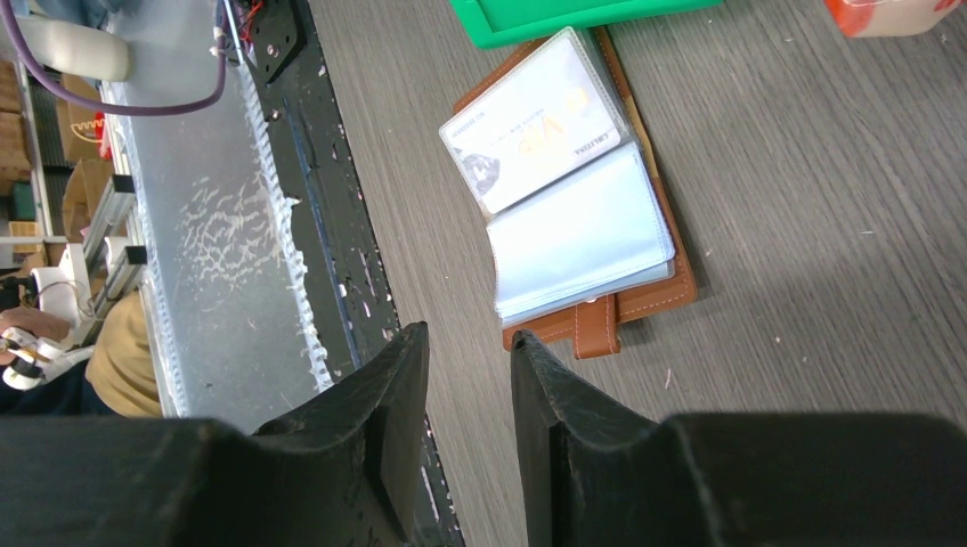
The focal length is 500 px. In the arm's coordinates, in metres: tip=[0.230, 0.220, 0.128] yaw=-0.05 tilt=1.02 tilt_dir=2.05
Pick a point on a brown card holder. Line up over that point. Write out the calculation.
Brown card holder: at (585, 324)
Going straight down, the gripper lands at: (605, 311)
Error right in the picture ≈ -0.010 m
Error up in the picture ≈ -0.006 m
Picture right, in the arm's axes = (cos(yaw), sin(yaw)) = (cos(-0.05), sin(-0.05)) = (0.999, -0.050)
Picture up, in the arm's axes = (-sin(yaw), cos(yaw)) = (0.050, 0.999)
Move = error right × picture right + error up × picture up = -0.010 × (0.999, -0.050) + (-0.006) × (0.050, 0.999) = (-0.010, -0.005) m
Goal = tip + move = (0.230, 0.220) + (-0.010, -0.005) = (0.220, 0.215) m
Distance to move = √((-0.010)² + (-0.005)²) = 0.011 m
Already lined up (within 0.02 m)? 0.011 < 0.02, so yes
